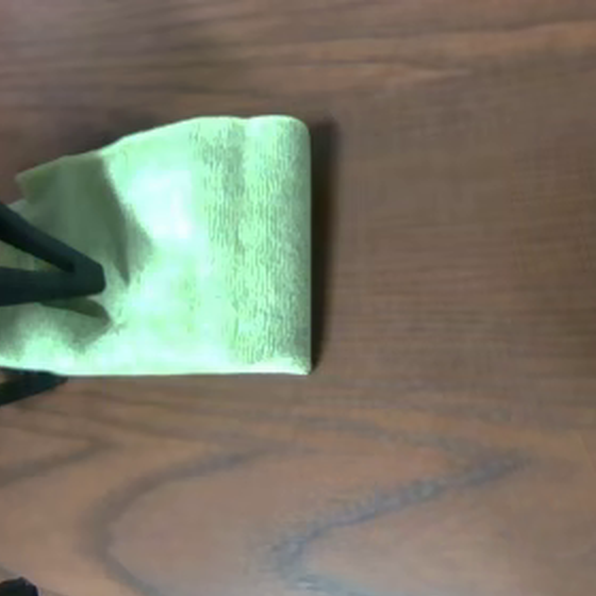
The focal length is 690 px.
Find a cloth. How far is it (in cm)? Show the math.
Location: (184, 205)
Opposite edges: (146, 133), (146, 373)
Span in pixels = 373 - 133 = 240 px
Physical span ≈ 10.7 cm
Distance = focal length × physical span / span in pixels = 690 × 10.7 / 240 = 30.8 cm
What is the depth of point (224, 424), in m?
0.311
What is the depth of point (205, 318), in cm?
29.6
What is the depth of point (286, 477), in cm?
29.5
